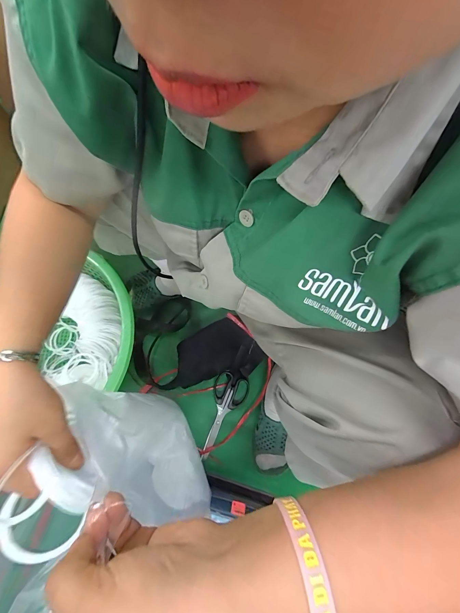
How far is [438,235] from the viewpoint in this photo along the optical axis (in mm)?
116

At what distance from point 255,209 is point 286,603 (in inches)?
9.37

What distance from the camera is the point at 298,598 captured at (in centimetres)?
12.3

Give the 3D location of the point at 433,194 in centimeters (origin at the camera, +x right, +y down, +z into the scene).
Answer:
(9.2, -5.1, 12.0)

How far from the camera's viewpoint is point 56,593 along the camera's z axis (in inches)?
4.78

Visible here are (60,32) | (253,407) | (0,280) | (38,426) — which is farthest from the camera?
(253,407)

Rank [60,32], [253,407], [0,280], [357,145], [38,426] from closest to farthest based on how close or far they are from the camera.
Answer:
1. [357,145]
2. [60,32]
3. [38,426]
4. [0,280]
5. [253,407]

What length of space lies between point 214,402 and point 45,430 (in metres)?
0.404

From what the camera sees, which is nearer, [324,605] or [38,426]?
[324,605]

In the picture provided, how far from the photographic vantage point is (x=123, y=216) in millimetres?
399

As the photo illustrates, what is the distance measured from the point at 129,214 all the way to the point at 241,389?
1.368 ft

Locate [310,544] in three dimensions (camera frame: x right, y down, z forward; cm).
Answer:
(4.1, 12.0, 13.4)

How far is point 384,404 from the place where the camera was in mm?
184

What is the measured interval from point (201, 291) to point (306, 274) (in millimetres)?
151

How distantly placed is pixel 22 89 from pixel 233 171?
0.587 feet

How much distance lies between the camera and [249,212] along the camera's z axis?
0.224 m

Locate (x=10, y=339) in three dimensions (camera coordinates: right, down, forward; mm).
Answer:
(-185, 28, 222)

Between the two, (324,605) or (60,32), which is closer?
(324,605)

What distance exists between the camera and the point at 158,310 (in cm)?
64.1

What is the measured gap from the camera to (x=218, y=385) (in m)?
0.601

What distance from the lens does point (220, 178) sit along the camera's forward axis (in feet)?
0.742

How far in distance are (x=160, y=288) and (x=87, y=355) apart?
0.720 feet

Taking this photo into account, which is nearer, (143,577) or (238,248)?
(143,577)
